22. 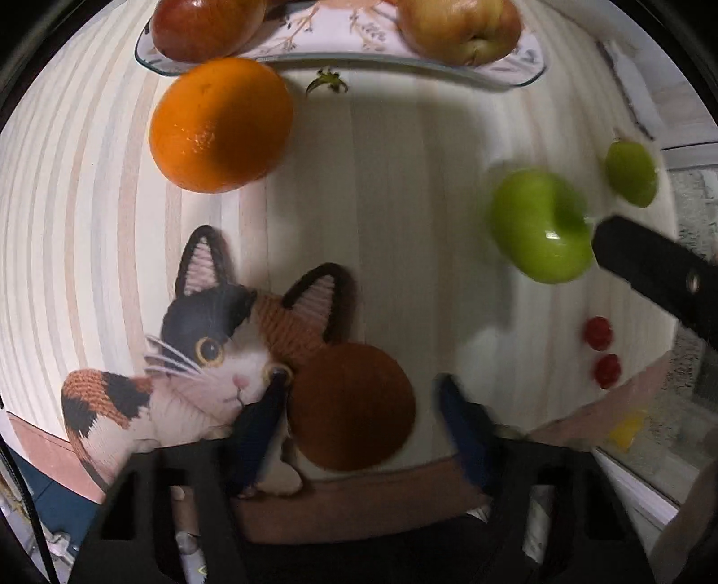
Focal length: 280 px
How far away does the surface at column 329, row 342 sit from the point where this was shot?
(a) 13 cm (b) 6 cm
a
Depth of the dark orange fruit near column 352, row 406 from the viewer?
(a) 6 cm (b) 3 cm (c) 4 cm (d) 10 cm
d
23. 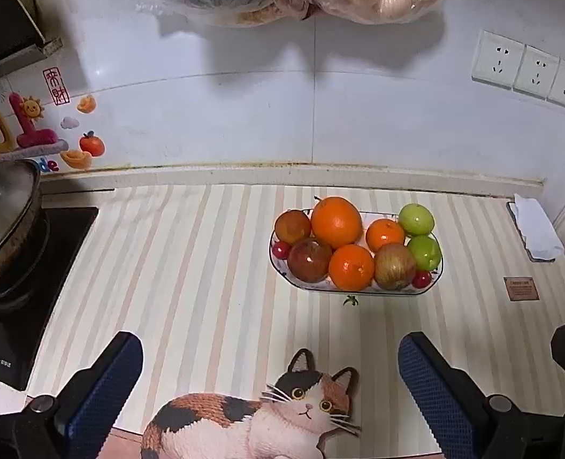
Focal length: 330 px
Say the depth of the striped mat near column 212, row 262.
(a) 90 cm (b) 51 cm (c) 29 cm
b
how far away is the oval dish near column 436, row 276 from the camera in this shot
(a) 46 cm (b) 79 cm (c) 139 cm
a
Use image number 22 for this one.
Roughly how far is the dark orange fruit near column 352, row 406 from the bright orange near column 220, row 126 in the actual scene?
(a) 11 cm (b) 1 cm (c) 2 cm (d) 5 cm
a
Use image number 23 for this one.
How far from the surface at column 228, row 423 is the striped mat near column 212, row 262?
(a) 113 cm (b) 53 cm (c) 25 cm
c
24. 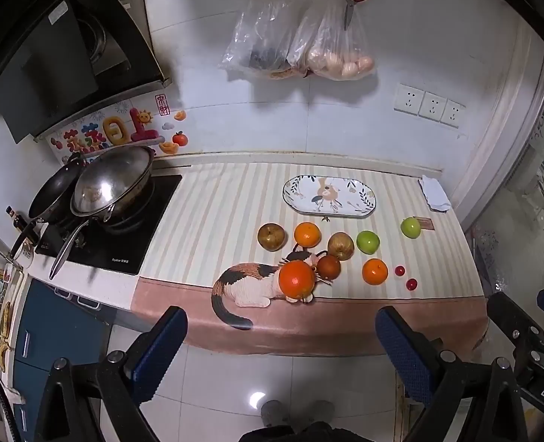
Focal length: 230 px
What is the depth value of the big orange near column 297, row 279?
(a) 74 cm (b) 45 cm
b
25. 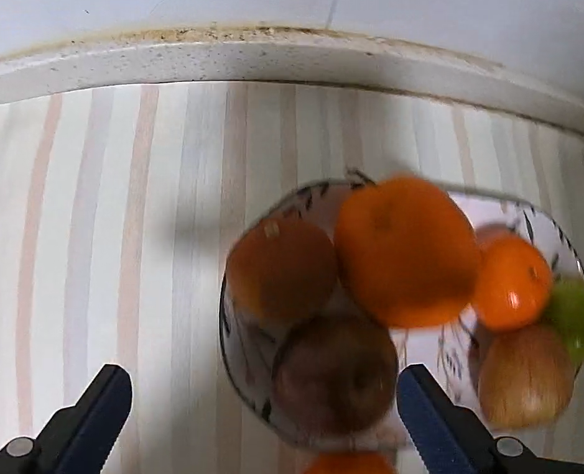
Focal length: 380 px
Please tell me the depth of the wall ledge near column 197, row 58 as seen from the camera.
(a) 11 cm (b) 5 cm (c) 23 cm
c
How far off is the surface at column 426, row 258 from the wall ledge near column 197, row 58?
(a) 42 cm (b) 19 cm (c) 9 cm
b
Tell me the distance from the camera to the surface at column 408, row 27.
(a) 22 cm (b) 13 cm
a
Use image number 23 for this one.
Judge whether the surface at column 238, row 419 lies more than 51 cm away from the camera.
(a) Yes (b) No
b
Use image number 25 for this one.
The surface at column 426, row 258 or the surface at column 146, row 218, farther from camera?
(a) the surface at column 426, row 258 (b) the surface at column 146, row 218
b
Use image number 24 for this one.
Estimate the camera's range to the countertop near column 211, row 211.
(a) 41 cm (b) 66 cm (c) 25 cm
b
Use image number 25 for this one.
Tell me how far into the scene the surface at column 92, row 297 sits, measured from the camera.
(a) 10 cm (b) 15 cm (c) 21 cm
c
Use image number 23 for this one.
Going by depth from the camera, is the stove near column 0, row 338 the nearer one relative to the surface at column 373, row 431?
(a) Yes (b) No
b
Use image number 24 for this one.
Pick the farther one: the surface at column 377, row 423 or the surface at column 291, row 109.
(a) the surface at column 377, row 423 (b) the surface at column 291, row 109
a
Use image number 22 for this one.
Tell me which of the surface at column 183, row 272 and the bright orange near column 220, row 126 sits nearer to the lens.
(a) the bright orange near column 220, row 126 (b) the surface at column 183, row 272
a
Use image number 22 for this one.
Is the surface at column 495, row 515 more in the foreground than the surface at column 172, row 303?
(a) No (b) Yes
b
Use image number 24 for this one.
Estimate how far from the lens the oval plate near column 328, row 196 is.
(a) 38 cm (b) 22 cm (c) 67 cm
c
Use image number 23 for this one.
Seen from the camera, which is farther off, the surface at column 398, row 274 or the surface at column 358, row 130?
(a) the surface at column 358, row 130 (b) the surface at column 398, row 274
a
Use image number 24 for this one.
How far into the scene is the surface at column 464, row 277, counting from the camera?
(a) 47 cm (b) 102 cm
a
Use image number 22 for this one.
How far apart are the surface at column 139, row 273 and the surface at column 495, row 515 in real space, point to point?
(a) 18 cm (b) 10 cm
a
